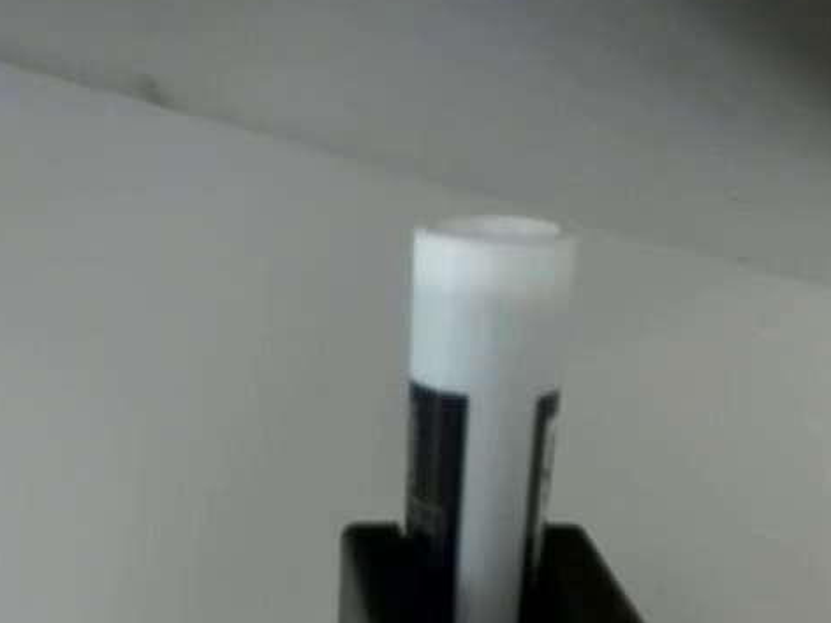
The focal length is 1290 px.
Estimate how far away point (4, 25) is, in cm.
53.4
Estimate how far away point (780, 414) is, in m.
0.401
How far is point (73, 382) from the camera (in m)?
0.348
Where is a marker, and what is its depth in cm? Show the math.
Position in the image: (493, 263)
Endpoints: (409, 480), (547, 488)
Span in pixels = √((547 - 409)² + (488 - 480)²) = 138 px
True span ≈ 1.6 cm
Depth = focal length × true span / span in pixels = 1290 × 1.6 / 138 = 15.0 cm
